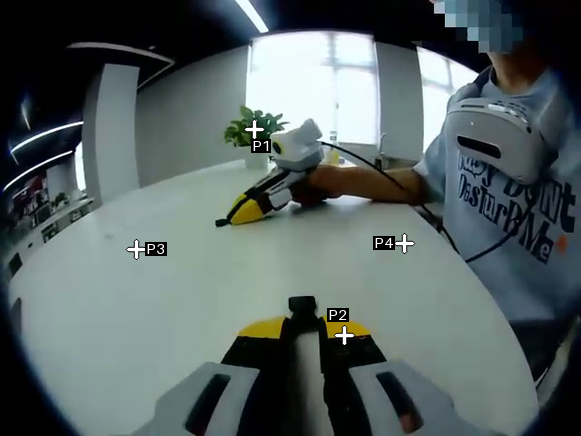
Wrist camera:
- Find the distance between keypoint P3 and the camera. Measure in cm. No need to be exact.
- 21 centimetres
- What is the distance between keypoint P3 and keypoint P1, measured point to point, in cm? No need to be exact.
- 90 centimetres
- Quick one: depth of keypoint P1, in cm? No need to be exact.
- 91 centimetres
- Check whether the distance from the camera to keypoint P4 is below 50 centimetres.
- yes
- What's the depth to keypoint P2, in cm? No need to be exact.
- 8 centimetres
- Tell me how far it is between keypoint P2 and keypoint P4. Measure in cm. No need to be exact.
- 18 centimetres
